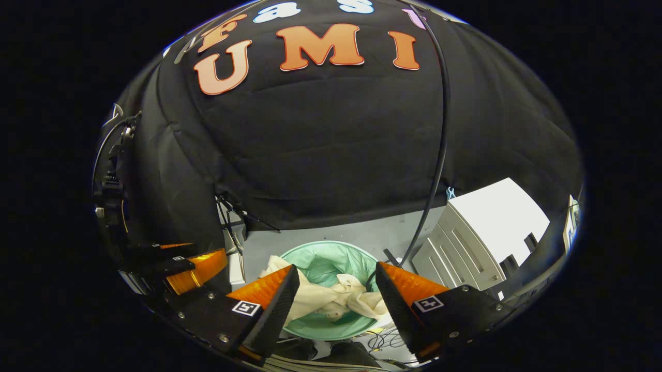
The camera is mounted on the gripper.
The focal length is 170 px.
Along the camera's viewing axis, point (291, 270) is 0.13 m out.
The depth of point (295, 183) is 0.86 m.
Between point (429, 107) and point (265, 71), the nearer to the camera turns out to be point (265, 71).
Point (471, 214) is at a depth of 0.44 m.
